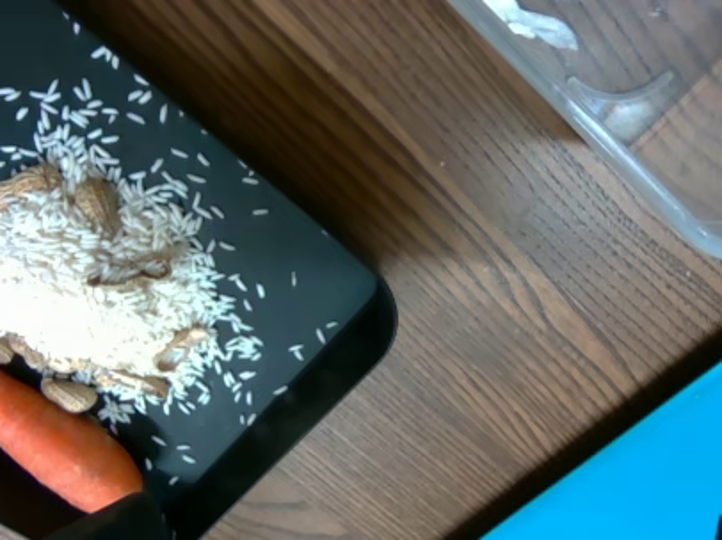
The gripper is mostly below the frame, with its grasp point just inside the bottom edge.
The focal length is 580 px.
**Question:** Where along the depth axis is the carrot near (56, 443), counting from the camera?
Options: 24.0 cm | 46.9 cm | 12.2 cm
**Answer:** 24.0 cm

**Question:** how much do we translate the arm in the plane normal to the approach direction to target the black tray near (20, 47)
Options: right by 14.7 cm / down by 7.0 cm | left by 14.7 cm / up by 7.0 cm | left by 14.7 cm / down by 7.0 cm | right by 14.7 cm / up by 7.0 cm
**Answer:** left by 14.7 cm / up by 7.0 cm

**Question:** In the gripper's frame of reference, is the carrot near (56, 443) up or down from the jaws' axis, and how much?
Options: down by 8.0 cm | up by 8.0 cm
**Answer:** down by 8.0 cm

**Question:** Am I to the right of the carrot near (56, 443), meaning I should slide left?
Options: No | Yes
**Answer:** Yes

